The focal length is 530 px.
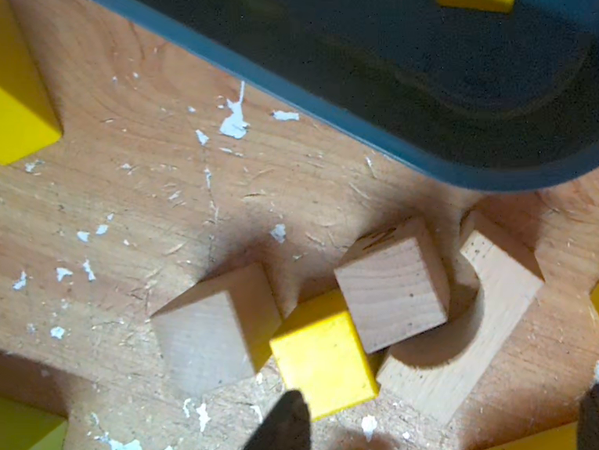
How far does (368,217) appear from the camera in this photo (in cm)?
20.9

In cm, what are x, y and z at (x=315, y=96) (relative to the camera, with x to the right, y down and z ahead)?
(0.4, -3.1, 13.7)

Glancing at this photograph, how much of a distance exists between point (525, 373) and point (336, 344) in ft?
0.252

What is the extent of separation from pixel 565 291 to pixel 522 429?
0.054m

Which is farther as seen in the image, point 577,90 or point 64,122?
point 64,122

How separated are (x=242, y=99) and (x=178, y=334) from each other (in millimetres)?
81

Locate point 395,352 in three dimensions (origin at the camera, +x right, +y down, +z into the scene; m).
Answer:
(0.034, 0.040, 0.189)

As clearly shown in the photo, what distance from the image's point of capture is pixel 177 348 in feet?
0.689

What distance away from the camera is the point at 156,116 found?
0.754 feet

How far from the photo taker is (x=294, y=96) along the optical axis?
13.9cm

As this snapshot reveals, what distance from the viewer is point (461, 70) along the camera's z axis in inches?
7.17

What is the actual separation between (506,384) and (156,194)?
6.12 inches

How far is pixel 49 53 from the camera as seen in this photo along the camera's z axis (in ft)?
0.785

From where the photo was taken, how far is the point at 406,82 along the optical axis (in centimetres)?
18.7

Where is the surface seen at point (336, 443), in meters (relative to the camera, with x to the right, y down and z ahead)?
(0.018, 0.079, 0.233)

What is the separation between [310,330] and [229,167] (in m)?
0.070

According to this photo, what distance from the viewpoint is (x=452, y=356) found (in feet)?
0.596

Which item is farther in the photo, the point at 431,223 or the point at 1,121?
the point at 1,121

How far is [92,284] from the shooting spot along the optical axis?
0.253m

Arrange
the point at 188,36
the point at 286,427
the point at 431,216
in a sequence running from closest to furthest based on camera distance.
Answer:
the point at 286,427
the point at 188,36
the point at 431,216

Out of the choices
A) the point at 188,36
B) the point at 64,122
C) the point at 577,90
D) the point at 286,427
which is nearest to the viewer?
the point at 286,427

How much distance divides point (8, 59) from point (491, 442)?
231mm

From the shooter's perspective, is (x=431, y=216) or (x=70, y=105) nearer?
(x=431, y=216)
